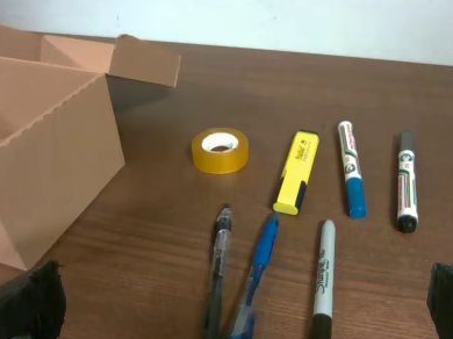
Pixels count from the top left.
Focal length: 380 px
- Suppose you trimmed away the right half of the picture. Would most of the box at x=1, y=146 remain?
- Yes
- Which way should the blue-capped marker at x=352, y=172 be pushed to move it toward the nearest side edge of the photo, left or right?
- Right
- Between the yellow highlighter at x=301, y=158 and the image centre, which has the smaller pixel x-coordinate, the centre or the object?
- The centre
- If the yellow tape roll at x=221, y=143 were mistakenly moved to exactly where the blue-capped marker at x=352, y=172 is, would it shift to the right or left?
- Right
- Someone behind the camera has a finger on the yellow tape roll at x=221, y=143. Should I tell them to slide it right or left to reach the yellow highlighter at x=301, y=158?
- Right
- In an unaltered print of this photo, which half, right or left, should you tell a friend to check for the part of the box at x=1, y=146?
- Left
